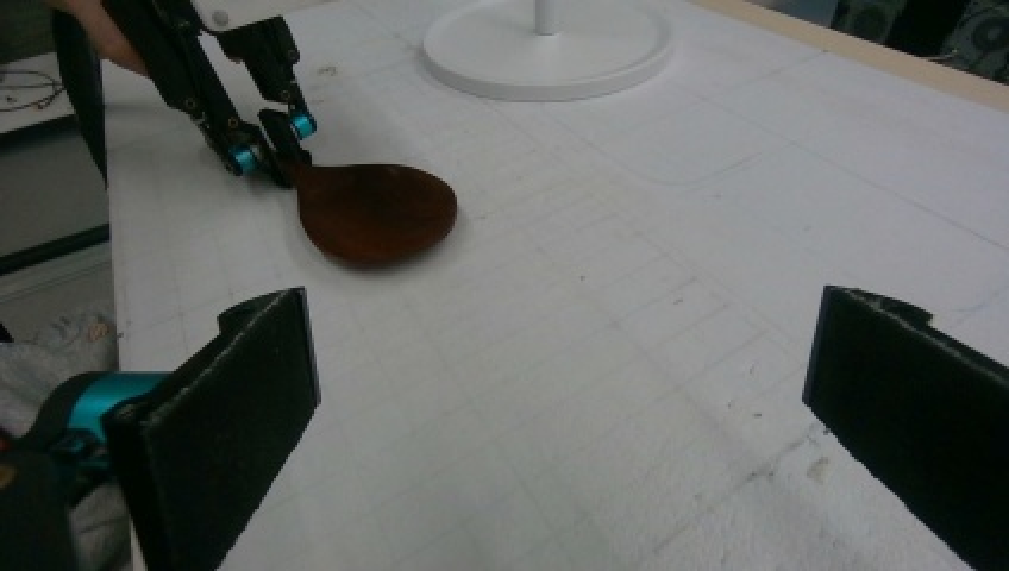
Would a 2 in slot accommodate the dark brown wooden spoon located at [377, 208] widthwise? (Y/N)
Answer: N
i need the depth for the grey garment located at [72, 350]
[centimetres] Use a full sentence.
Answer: The camera sees the grey garment located at [72, 350] at a depth of 33.4 cm.
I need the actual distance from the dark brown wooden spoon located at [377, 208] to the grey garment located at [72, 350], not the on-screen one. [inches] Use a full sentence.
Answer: The segment joining the dark brown wooden spoon located at [377, 208] and the grey garment located at [72, 350] has a length of 9.3 in.
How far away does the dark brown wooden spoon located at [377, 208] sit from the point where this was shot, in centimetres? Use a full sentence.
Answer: In camera coordinates, the dark brown wooden spoon located at [377, 208] has a depth of 27.6 cm.
